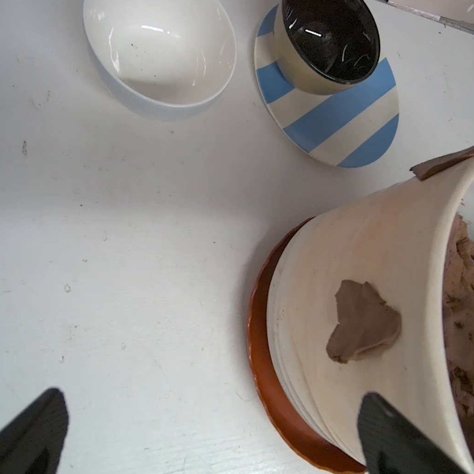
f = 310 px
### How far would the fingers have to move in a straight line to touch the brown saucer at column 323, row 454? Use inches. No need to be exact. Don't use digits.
ten inches

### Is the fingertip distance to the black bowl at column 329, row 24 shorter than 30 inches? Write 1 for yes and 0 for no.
1

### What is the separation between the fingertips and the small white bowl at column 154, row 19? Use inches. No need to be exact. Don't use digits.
eleven inches

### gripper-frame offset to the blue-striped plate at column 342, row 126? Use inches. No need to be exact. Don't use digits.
six inches right, one inch up, twelve inches forward

